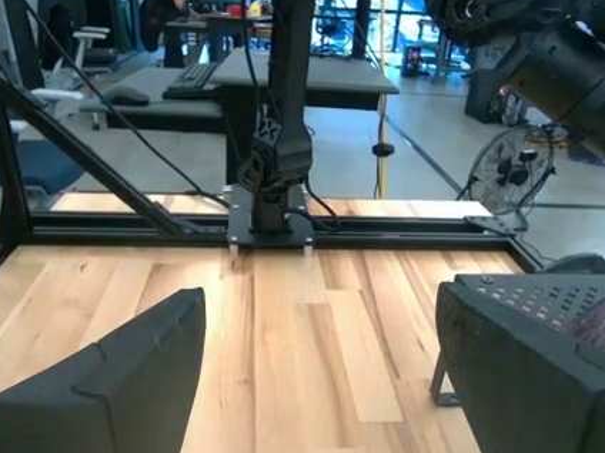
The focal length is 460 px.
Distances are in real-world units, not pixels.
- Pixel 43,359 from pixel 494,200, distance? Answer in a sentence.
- distance from pixel 43,359 to pixel 494,200 is roughly 274.8cm
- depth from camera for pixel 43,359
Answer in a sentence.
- Measured from the camera, pixel 43,359 is 45.4cm away.
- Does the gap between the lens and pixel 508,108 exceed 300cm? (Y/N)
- Y.
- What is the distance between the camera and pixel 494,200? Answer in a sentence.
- In camera coordinates, pixel 494,200 has a depth of 280.1cm.
